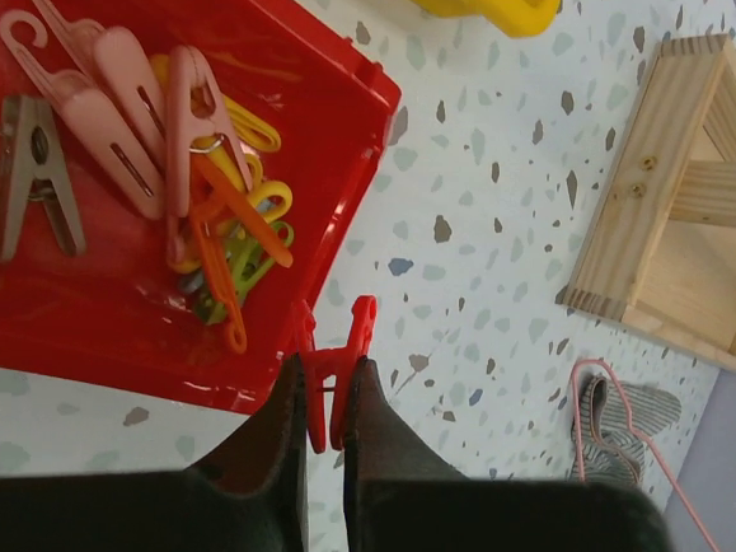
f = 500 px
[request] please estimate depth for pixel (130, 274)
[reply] Depth: 20 centimetres.
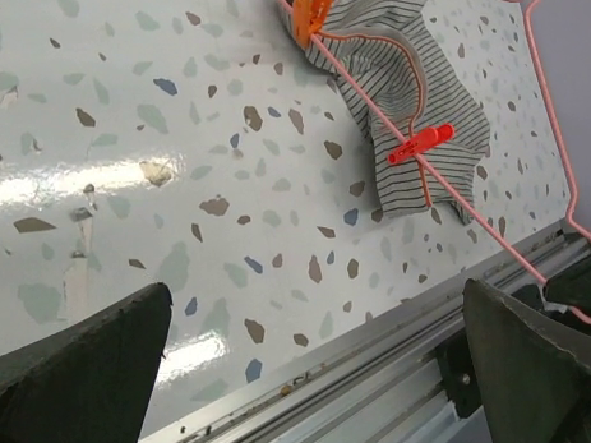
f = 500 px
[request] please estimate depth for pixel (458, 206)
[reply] Depth: 49 centimetres.
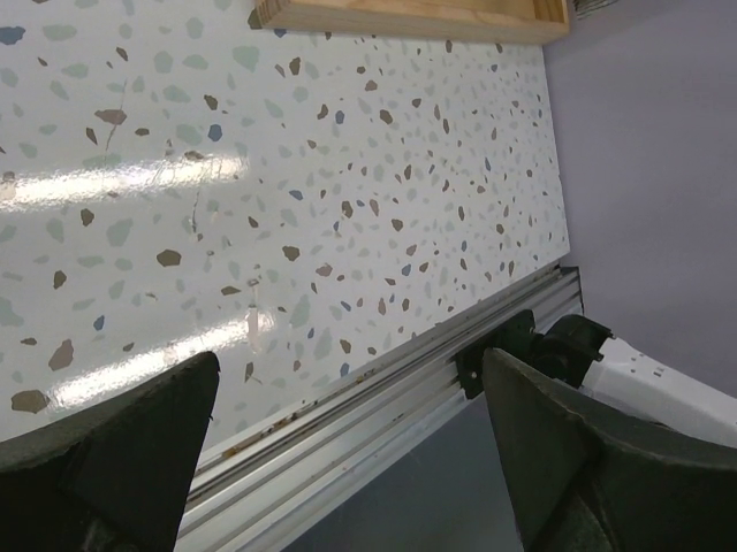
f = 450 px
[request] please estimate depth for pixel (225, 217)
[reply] Depth: 40 centimetres.
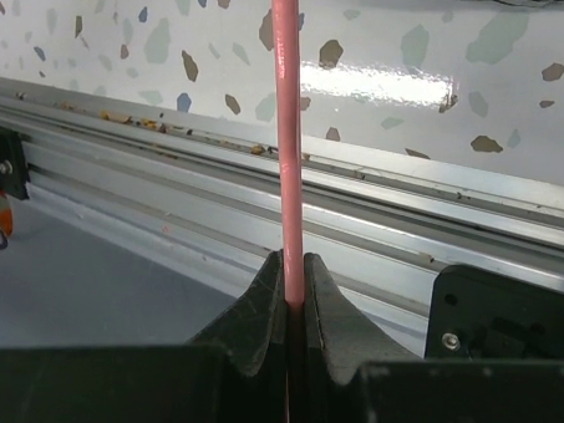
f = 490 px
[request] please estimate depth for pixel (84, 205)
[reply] Depth: 44 centimetres.
